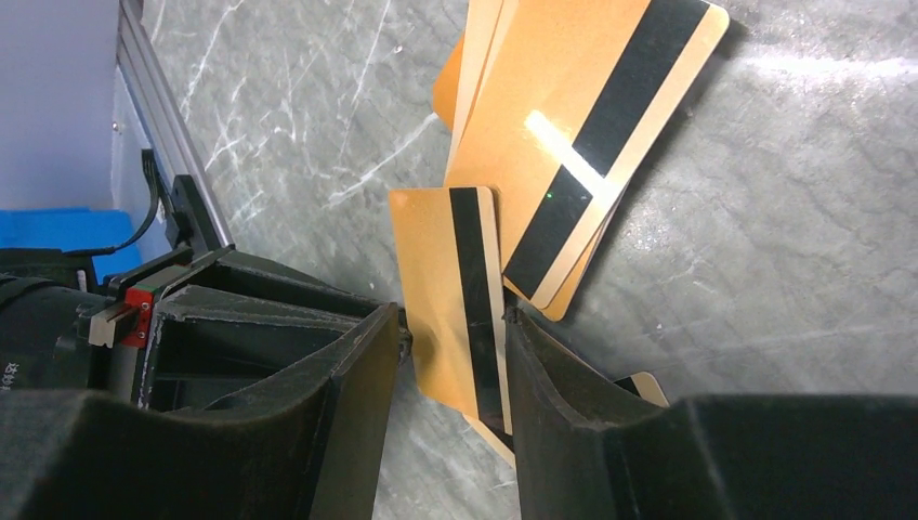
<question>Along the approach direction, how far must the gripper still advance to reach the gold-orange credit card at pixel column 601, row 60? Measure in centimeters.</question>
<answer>3.0 centimeters</answer>
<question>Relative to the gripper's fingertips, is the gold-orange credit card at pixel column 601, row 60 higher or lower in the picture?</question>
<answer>higher</answer>
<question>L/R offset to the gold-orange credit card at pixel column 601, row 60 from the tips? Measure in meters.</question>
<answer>0.039 meters to the right</answer>
